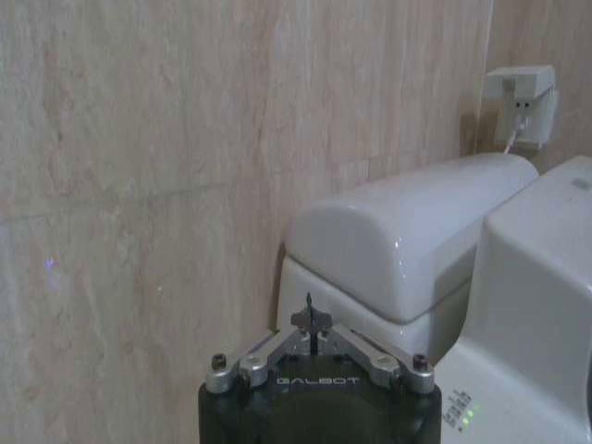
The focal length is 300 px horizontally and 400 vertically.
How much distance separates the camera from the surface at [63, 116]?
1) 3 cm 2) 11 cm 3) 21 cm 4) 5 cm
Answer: 3
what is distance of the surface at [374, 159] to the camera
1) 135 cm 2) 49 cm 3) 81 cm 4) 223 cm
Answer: 2
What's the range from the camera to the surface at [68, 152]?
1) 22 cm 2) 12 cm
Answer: 1
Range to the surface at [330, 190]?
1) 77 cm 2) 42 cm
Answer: 2
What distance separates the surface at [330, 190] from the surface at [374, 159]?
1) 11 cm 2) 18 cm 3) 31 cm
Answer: 1
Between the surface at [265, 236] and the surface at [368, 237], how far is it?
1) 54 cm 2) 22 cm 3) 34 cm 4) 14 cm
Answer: 4
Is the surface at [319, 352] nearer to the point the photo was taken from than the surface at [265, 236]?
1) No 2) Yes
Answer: 2
